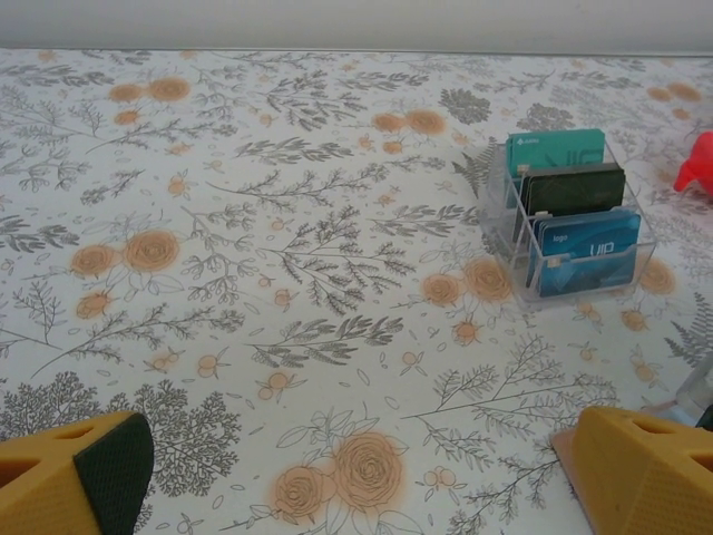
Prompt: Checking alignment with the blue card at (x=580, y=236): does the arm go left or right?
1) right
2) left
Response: 1

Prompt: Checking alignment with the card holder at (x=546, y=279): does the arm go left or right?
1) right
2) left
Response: 1

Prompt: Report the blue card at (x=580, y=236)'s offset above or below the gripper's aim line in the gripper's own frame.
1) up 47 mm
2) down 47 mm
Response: 2

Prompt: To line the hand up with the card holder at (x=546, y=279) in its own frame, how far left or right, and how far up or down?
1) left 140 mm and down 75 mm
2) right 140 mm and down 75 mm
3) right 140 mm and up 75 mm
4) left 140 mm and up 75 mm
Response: 2

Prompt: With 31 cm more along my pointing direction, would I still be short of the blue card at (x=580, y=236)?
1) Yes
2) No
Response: 2

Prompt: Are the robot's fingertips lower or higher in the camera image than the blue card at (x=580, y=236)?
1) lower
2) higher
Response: 1

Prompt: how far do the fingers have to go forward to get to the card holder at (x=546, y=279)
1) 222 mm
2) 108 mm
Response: 1

